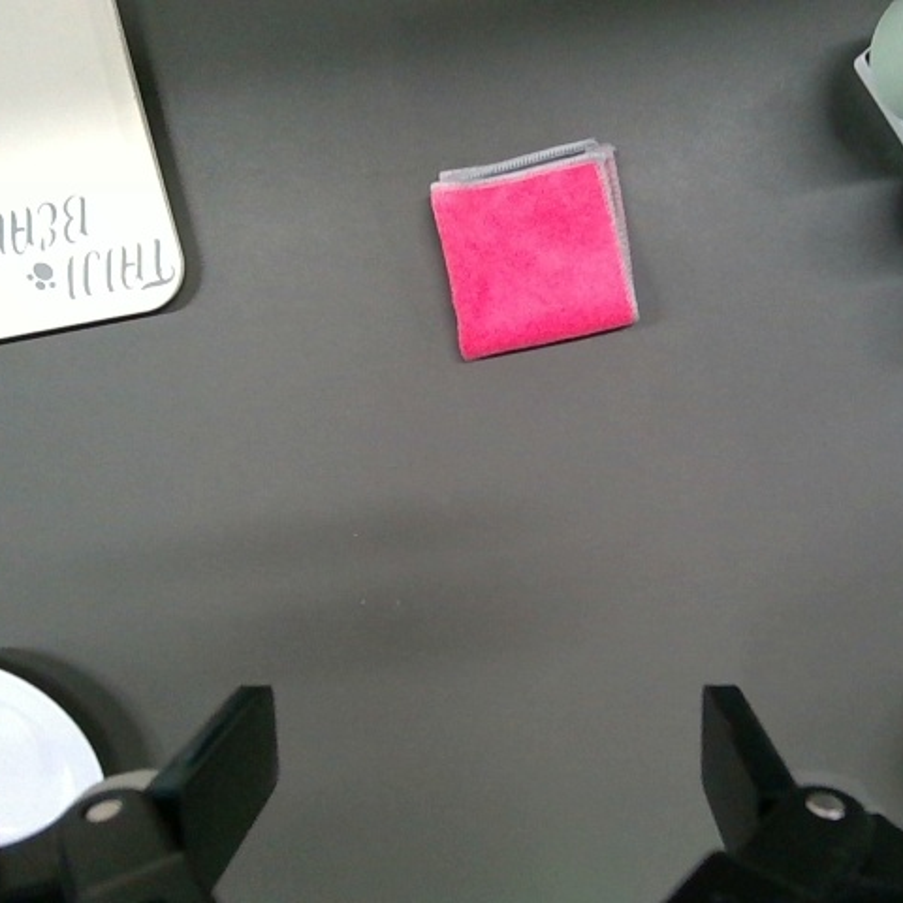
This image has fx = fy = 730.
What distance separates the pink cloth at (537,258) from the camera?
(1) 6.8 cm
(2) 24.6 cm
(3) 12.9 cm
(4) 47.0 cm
(4) 47.0 cm
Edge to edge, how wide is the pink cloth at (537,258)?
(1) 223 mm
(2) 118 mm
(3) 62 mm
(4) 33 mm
(2) 118 mm
